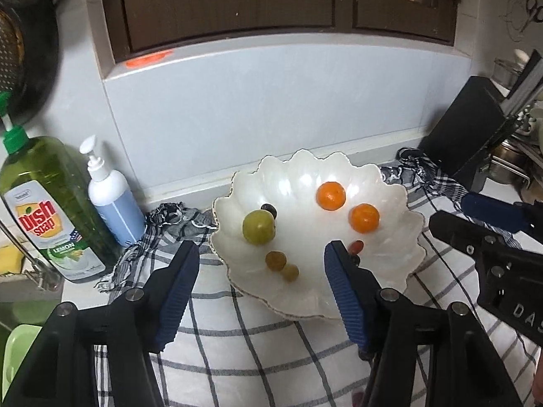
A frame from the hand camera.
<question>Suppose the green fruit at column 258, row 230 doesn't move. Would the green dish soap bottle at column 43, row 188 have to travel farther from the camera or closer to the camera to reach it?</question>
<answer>farther</answer>
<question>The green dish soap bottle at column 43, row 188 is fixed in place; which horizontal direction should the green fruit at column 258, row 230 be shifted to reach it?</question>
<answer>left</answer>
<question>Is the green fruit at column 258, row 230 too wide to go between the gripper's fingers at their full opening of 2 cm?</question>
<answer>yep</answer>
